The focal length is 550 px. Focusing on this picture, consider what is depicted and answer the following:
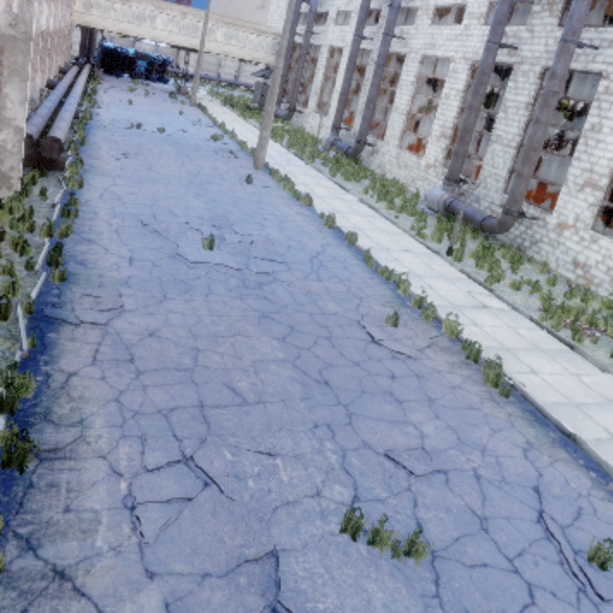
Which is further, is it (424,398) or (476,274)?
(476,274)

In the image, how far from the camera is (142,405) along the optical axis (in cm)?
815

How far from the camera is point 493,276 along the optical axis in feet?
55.7

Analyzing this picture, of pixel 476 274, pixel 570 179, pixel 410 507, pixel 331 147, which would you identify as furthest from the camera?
pixel 331 147

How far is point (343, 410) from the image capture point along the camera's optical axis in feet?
30.6

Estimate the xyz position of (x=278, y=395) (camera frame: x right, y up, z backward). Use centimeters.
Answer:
(-49, -135, -924)

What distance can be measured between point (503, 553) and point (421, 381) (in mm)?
3694

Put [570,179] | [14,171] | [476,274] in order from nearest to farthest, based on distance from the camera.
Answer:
[14,171]
[476,274]
[570,179]

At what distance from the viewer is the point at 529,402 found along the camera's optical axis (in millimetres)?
11049

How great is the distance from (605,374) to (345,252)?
726 cm

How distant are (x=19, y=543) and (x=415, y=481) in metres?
4.99

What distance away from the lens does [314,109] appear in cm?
4135

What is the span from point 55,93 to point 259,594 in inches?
1033

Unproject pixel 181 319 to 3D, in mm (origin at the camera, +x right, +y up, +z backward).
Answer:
(-2435, -192, -10676)

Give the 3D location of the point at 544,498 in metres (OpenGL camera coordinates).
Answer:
(3.31, -2.59, -8.60)

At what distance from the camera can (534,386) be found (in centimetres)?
1174

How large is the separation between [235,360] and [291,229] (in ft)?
28.2

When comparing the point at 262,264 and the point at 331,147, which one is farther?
the point at 331,147

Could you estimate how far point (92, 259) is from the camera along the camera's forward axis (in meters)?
12.1

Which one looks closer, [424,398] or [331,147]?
[424,398]

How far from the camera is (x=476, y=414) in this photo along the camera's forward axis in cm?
1024

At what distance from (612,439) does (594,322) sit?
236 inches

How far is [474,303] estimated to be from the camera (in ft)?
49.8
